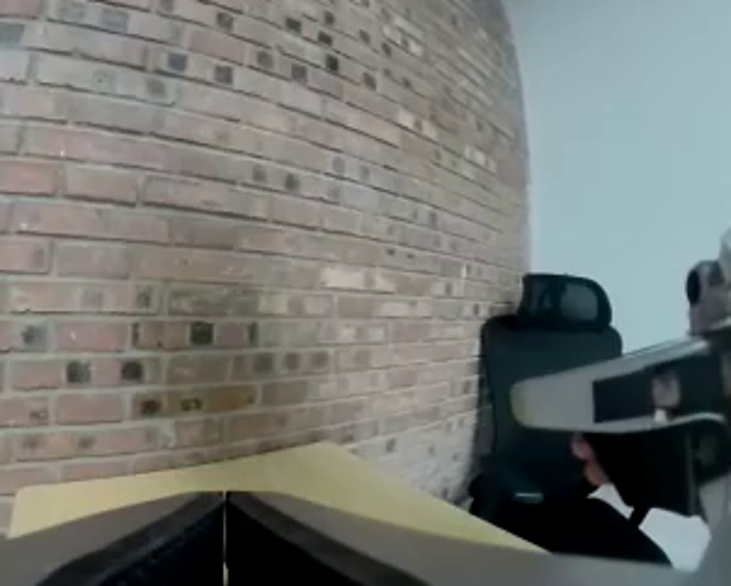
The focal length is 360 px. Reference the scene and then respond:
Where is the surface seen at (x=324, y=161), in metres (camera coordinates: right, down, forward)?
(-0.075, -0.273, 0.753)

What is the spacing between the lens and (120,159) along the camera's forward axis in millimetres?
456

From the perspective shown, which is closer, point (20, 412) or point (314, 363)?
point (20, 412)

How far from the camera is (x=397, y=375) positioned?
949 millimetres

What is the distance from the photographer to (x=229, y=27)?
0.59 m

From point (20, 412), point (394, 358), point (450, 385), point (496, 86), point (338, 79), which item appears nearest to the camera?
point (20, 412)

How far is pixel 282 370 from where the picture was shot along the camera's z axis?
2.282 feet

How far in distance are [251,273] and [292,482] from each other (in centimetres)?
37.5

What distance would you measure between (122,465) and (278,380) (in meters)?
0.33

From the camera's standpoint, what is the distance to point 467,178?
116.9 centimetres

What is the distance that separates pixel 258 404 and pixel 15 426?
430 mm

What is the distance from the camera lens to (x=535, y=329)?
127.4cm

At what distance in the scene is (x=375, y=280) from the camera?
34.30 inches

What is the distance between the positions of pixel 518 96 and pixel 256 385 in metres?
1.58

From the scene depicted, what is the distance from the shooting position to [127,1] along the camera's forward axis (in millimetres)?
443

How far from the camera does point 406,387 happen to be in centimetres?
98.3

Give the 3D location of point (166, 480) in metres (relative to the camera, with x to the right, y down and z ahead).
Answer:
(-0.304, 0.313, 0.492)

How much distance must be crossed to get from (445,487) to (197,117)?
127.7 cm

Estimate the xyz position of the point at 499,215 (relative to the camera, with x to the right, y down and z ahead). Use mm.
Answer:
(467, -263, 1325)

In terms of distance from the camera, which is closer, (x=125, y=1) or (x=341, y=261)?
(x=125, y=1)

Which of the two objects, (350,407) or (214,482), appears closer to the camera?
(214,482)

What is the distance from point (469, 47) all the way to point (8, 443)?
1.68 metres

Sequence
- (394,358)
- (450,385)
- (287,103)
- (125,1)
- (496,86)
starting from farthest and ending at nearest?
(496,86) > (450,385) > (394,358) > (287,103) > (125,1)
